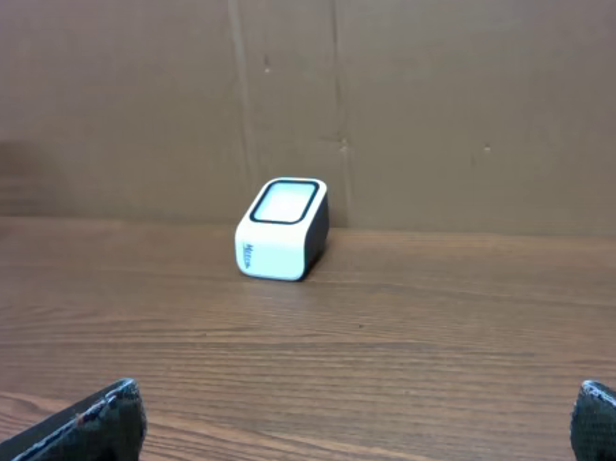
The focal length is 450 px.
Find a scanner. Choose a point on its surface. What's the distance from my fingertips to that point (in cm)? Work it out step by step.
Where the fingertips would meet: at (354, 404), depth ~ 9.5 cm
Scanner: at (283, 227), depth ~ 51.6 cm
Forward = object depth - fingertip depth = 51.6 - 9.5 = 42.1 cm
Right of the fingertips ~ -8.3 cm
Down from the fingertips ~ -5.2 cm
Total distance = sqrt(forward**2 + right**2 + down**2) = sqrt(42.1**2 + (-8.3)**2 + (-5.2)**2) = 43.2 cm
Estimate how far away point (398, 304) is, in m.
0.467
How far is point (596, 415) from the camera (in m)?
0.086
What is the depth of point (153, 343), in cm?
42.8
